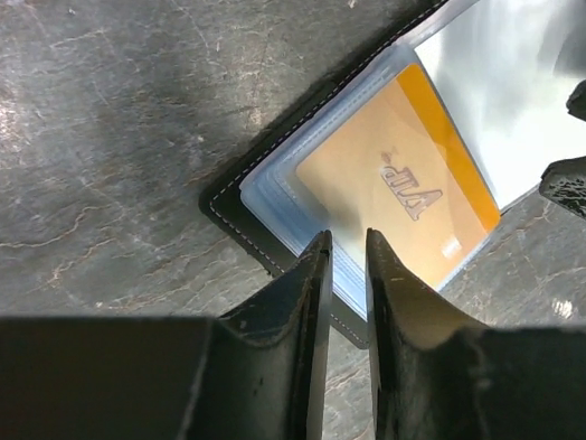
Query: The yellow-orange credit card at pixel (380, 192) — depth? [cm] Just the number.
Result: 15.6
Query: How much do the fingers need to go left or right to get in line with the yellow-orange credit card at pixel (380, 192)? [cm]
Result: right: 1.2
